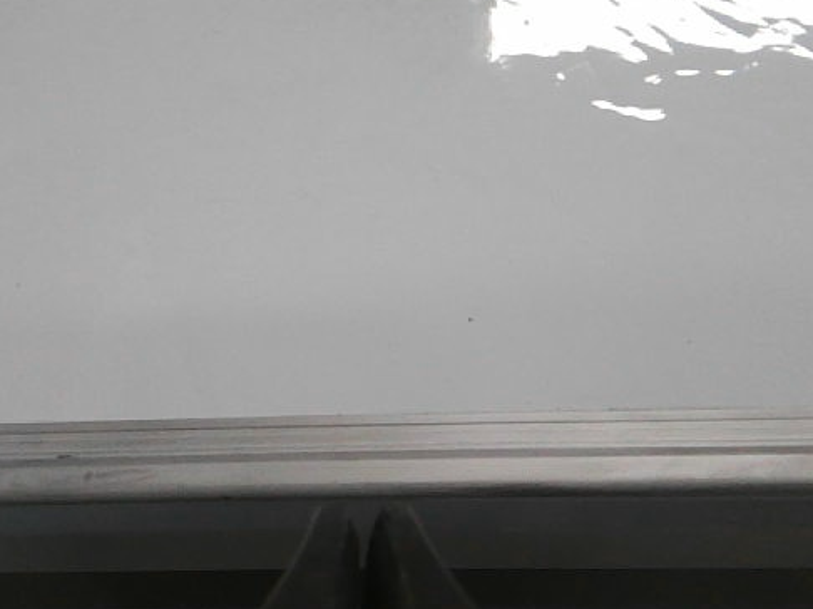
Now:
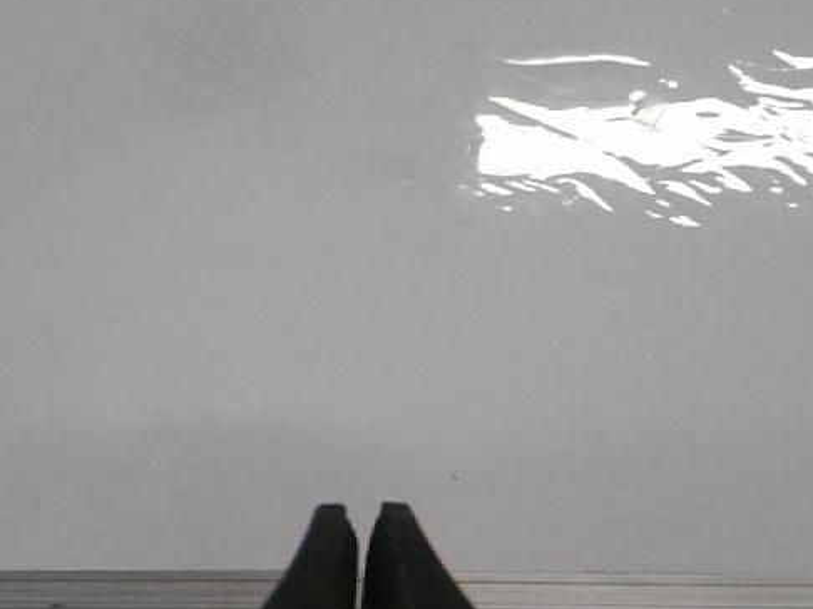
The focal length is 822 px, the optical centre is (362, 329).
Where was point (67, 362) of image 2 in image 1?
[57, 208]
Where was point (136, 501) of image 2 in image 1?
[138, 350]
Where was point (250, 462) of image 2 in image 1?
[255, 308]
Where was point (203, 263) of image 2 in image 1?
[195, 97]
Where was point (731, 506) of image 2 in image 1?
[765, 338]
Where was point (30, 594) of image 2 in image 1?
[36, 446]
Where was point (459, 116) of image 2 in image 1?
out of view
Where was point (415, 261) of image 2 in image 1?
[426, 89]
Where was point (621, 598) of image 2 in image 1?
[645, 434]
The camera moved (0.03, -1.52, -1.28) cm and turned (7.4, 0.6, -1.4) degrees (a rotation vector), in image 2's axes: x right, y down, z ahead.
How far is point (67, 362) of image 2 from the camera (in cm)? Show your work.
Match in image 1: (57, 208)
Lens distortion: small
With the camera's turn undone = (57, 208) rotated by (-7.4, -0.6, 1.4) degrees = (52, 307)
Parallax in y = 307 - 362 = -55 px
Pixels from centre = 307 - 329 = -22 px
Depth = (focal length * move down - pixels from centre * move ahead) / parallax = (822 * (-1.52) - (-22) * (-1.28)) / (-55) = (-1249.44 - 28.16) / (-55) = -1277.6 / (-55) = 23.2 cm
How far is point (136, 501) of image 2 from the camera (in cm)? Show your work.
Match in image 1: (138, 350)
Lens distortion: small
With the camera's turn undone = (138, 350) rotated by (-7.4, -0.6, 1.4) degrees = (124, 452)
Parallax in y = 452 - 501 = -49 px
Pixels from centre = 452 - 329 = 123 px
Depth = (focal length * move down - pixels from centre * move ahead) / parallax = (822 * (-1.52) - 123 * (-1.28)) / (-49) = (-1249.44 - (-157.44)) / (-49) = -1092 / (-49) = 22.3 cm
